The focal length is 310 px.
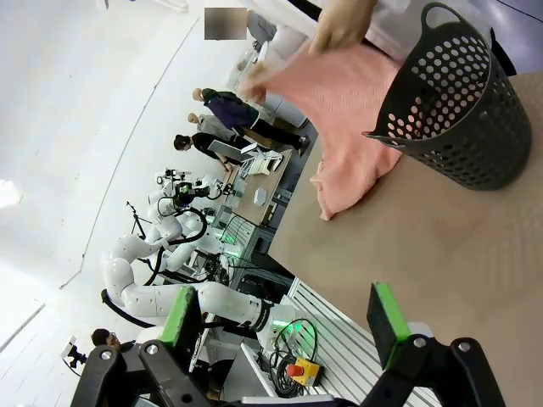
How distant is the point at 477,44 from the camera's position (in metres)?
0.371

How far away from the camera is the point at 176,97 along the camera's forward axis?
3664 mm

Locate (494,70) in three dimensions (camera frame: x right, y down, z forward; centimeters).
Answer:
(28.1, -17.5, 28.7)

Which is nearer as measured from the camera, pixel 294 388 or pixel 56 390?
pixel 294 388

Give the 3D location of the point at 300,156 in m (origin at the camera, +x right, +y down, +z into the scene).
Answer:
(0.392, -0.738, 4.278)

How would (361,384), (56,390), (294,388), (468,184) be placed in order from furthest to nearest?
(56,390) → (294,388) → (361,384) → (468,184)

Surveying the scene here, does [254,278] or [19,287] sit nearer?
[254,278]

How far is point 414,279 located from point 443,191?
187 millimetres

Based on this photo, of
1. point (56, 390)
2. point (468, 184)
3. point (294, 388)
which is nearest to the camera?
point (468, 184)

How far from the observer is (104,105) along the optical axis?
3339 millimetres

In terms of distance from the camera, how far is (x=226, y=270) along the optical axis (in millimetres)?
2362

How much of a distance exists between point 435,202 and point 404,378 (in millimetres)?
570

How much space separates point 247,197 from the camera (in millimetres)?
2732

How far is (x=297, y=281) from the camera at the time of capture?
125.6 cm

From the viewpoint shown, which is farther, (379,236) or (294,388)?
(294,388)

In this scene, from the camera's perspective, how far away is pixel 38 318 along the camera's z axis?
2.527m

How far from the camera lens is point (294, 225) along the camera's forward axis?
3.844 feet

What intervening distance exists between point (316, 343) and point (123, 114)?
3.640 meters

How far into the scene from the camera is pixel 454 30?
38.2 centimetres

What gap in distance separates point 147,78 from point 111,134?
2.803ft

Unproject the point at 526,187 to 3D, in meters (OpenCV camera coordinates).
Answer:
(0.410, -0.034, 0.373)

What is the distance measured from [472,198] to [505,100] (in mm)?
218

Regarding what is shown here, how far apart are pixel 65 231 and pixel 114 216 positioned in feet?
2.437
